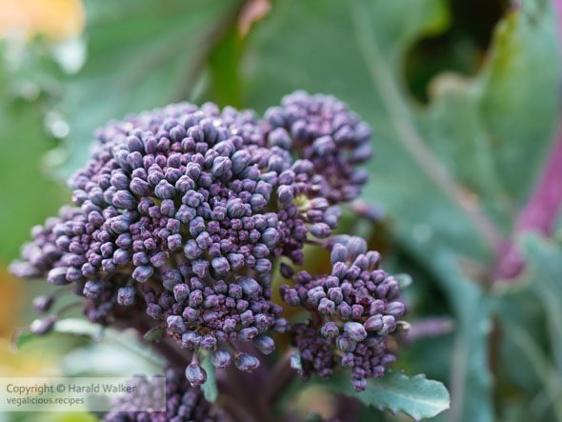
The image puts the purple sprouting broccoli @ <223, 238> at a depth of 177 millimeters.
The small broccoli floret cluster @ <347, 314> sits 176 millimeters from the camera.
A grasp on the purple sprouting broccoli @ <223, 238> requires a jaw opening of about 73 millimeters.
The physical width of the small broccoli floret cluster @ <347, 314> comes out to 25 millimeters.
